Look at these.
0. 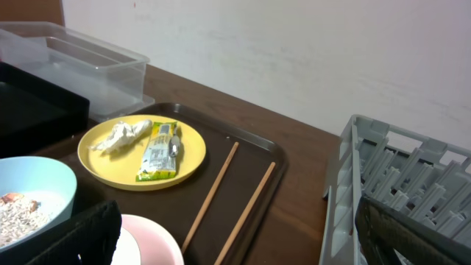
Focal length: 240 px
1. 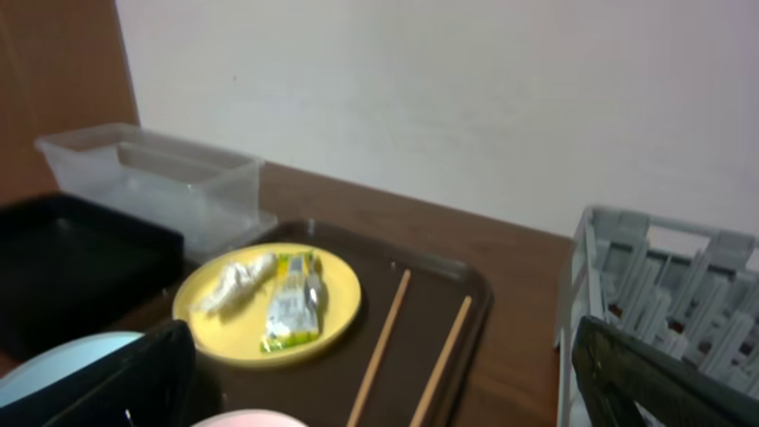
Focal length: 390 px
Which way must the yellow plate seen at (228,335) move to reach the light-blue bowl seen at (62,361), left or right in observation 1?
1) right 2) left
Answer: 2) left
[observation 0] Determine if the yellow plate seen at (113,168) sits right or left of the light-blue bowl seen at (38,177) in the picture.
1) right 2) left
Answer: 1) right
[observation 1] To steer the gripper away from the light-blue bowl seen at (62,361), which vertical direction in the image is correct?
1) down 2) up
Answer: 2) up
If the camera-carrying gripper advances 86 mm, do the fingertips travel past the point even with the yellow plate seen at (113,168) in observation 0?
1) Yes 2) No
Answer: 2) No
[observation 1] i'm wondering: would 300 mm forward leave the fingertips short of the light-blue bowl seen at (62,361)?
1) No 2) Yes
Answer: 1) No
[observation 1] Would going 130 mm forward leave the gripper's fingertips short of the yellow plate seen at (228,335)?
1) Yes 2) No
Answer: 1) Yes
